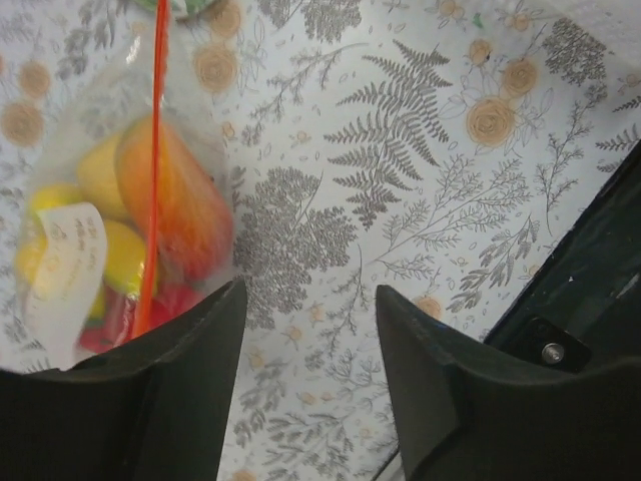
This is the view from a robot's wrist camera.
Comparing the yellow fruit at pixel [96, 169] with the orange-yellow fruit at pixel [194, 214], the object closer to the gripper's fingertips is the orange-yellow fruit.
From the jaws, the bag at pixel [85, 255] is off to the left as seen in the photo.
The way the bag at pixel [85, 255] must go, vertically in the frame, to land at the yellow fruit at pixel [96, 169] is up.
